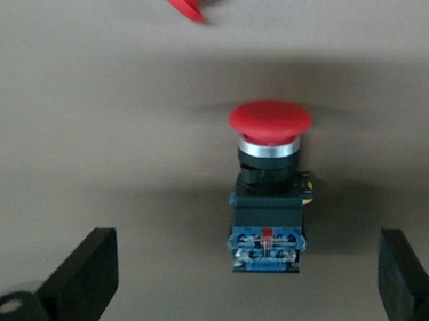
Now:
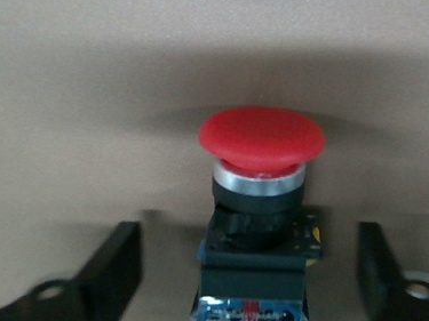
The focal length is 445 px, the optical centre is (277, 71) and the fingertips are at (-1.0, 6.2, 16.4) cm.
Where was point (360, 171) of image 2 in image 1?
[340, 142]
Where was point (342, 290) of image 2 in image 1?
[331, 227]
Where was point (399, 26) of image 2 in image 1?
[361, 41]
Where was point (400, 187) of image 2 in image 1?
[369, 152]
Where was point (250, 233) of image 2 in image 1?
[264, 183]
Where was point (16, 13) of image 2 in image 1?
[96, 41]
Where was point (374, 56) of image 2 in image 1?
[345, 61]
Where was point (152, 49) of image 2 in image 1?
[191, 62]
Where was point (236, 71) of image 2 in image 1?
[250, 76]
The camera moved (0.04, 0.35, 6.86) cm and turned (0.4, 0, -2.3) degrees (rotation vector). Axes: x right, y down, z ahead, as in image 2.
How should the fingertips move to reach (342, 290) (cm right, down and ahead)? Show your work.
Same point in image 1: (331, 227)
Lens distortion: small
Without the rotation = (331, 227) rotated by (-0.4, 0, 2.3) degrees = (325, 233)
Shift in y = 233 − 290 = -57 px
Pixels from centre = 233 − 71 = 162 px
Depth = (focal length × move down − pixels from centre × move ahead) / shift = (445 × 0.35 − 162 × 6.86) / (-57) = (155.75 − 1111.32) / (-57) = -955.57 / (-57) = 16.8 cm
Right of the camera = (x − centre x) × depth / focal length = (342 − 277) × 16.8 / 445 = 2.5 cm
Down from the camera = (y − centre y) × depth / focal length = (290 − 71) × 16.8 / 445 = 8.3 cm
Offset = (right, down, depth) − fingertips = (2.5, 8.3, 16.8) − (-1.0, 6.2, 16.4) = (3.5, 2.1, 0.4) cm
Between the fingers? no
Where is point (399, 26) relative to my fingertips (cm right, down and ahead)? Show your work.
Same point in image 1: (361, 41)
Lens distortion: small
Without the rotation = (361, 41) rotated by (-0.4, 0, 2.3) degrees = (362, 48)
Shift in x = 362 − 399 = -37 px
Pixels from centre = 362 − 277 = 85 px
Depth = (focal length × move right − pixels from centre × move ahead) / shift = (445 × 0.04 − 85 × 6.86) / (-37) = (17.8 − 583.1) / (-37) = -565.3 / (-37) = 15.3 cm
Right of the camera = (x − centre x) × depth / focal length = (399 − 277) × 15.3 / 445 = 4.2 cm
Down from the camera = (y − centre y) × depth / focal length = (26 − 71) × 15.3 / 445 = -1.5 cm
Offset = (right, down, depth) − fingertips = (4.2, -1.5, 15.3) − (-1.0, 6.2, 16.4) = (5.2, -7.7, -1.1) cm
Between the fingers? no
